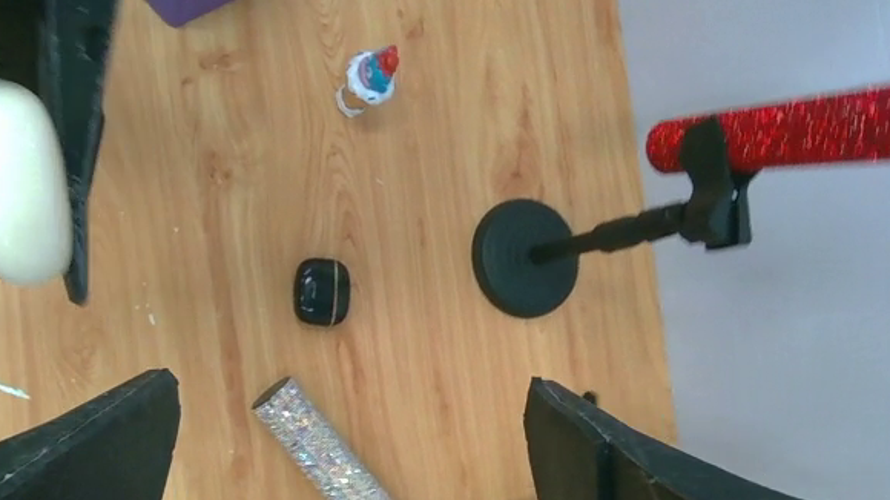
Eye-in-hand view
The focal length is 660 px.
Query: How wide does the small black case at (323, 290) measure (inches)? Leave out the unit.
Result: 1.8
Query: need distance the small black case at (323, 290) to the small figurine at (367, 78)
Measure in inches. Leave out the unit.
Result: 6.5
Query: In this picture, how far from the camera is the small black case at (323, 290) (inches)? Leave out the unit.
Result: 20.3
